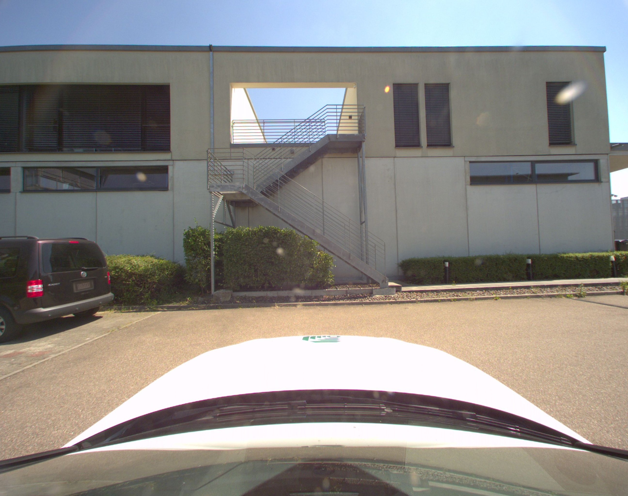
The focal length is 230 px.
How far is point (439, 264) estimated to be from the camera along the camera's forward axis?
316 inches

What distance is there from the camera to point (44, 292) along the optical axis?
14.0 feet

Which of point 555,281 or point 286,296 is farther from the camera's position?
point 555,281

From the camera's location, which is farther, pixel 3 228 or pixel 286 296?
pixel 3 228

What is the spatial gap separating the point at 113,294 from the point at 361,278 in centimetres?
750

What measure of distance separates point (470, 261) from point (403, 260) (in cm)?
219

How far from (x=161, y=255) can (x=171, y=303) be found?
342 centimetres

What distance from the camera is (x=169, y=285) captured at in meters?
7.05

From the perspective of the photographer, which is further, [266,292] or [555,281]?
[555,281]

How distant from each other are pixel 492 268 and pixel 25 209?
17.1 m

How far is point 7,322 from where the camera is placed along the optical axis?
162 inches

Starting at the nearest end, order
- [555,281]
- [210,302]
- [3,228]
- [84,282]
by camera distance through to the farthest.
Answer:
[84,282], [210,302], [555,281], [3,228]

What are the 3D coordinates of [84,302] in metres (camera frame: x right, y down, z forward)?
(-4.84, 1.15, 4.86)

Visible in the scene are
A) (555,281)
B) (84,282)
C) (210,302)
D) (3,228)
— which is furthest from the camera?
(3,228)

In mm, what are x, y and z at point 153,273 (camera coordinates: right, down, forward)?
(-4613, 734, 6551)

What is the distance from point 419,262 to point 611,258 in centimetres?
692

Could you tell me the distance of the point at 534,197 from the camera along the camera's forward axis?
372 inches

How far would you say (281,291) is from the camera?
22.5 feet

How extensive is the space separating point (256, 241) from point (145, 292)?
3299 millimetres

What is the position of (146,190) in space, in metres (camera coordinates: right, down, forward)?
(-6.62, -2.13, 9.04)

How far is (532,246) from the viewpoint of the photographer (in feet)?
30.9

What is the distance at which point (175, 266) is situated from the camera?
7.31 metres

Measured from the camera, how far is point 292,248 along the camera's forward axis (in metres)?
7.03
